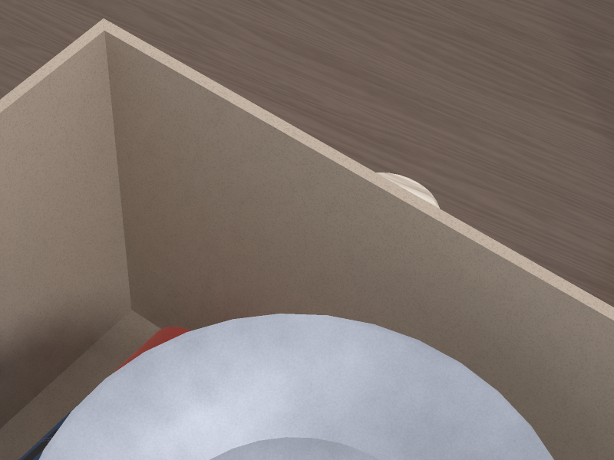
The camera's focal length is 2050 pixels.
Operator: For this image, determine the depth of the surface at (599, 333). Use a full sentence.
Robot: Along the camera's viewing axis, the surface at (599, 333) is 90.4 centimetres out.
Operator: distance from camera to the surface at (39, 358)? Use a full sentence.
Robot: The surface at (39, 358) is at a depth of 111.8 centimetres.
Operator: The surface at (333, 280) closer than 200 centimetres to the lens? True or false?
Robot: True.
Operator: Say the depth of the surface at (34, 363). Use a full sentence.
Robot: Measured from the camera, the surface at (34, 363) is 111.6 centimetres away.
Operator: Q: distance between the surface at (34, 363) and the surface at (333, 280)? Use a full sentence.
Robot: In the real scene, the surface at (34, 363) and the surface at (333, 280) are separated by 19.4 centimetres, point to point.
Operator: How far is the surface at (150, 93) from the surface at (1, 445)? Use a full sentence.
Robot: The straight-line distance between the surface at (150, 93) and the surface at (1, 445) is 22.3 centimetres.
